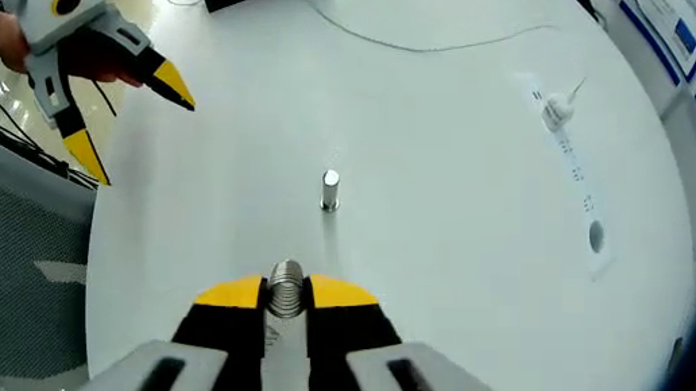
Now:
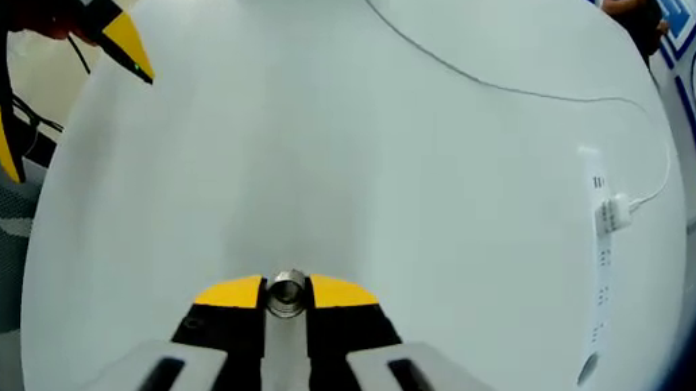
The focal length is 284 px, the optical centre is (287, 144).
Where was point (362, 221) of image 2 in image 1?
[364, 157]
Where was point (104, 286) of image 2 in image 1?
[176, 267]
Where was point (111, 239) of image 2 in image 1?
[175, 227]
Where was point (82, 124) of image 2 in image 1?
[122, 156]
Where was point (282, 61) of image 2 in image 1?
[276, 71]
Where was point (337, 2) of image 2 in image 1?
[304, 22]
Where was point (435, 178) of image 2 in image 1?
[405, 120]
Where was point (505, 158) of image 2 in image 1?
[454, 96]
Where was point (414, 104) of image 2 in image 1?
[377, 77]
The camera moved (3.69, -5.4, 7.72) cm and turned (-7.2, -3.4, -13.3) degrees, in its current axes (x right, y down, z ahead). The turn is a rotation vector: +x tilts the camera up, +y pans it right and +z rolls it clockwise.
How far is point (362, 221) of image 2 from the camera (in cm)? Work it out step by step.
Match in image 1: (364, 157)
Lens distortion: small
Without the rotation = (364, 157) rotated by (7.2, 3.4, 13.3) degrees = (381, 141)
Disparity in y = 141 - 221 = -80 px
Pixels from centre = 141 - 144 = -3 px
Depth = (focal length * move down - pixels from centre * move ahead) / disparity = (284 * (-5.4) - (-3) * 7.72) / (-80) = (-1533.6 - (-23.16)) / (-80) = -1510.44 / (-80) = 18.9 cm
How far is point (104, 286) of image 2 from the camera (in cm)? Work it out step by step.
Match in image 1: (176, 267)
Lens distortion: too large to triangulate
Depth ~ 17.1 cm
